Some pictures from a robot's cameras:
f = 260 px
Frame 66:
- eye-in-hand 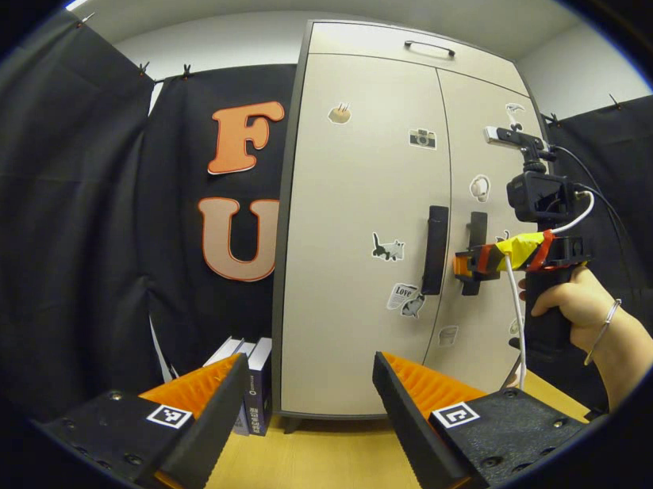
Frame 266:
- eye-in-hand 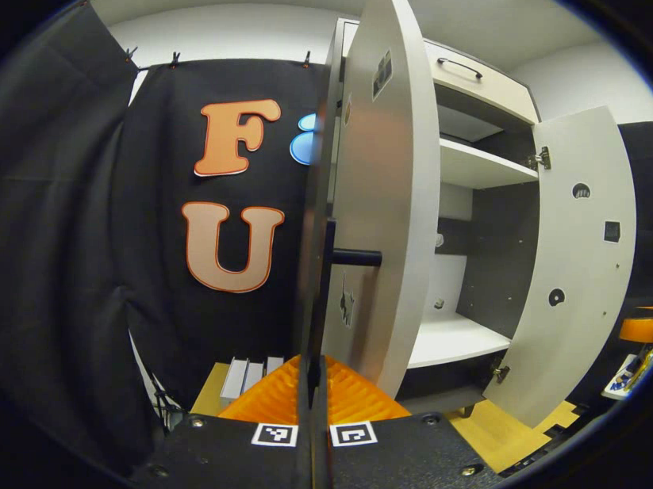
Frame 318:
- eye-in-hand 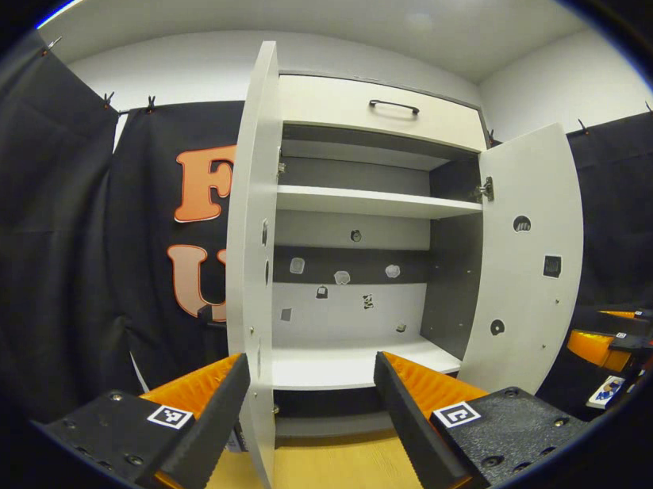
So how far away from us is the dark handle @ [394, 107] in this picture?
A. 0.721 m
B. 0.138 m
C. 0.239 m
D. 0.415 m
C

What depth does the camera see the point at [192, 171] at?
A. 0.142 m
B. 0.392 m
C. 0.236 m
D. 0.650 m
B

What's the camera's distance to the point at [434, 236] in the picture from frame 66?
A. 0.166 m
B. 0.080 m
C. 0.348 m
C

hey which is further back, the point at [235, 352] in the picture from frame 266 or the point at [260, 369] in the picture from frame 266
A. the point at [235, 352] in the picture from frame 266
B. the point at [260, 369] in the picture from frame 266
A

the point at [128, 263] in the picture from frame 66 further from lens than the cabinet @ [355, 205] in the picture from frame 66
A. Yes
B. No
A

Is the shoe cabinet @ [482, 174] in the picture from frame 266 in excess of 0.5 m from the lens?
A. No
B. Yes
A

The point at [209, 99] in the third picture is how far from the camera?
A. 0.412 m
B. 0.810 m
A

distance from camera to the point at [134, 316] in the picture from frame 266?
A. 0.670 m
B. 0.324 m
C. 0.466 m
B

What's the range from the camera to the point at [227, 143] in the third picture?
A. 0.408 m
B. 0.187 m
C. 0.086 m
A

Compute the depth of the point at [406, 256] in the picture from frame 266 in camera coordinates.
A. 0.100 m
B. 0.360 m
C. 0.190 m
A

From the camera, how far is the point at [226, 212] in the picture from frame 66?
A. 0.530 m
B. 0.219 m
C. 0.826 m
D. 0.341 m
C

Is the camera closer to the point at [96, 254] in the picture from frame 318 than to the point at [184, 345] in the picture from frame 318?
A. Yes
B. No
A

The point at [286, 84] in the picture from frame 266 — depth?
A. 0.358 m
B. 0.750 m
A

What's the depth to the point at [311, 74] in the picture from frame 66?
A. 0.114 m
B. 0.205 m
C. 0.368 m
C

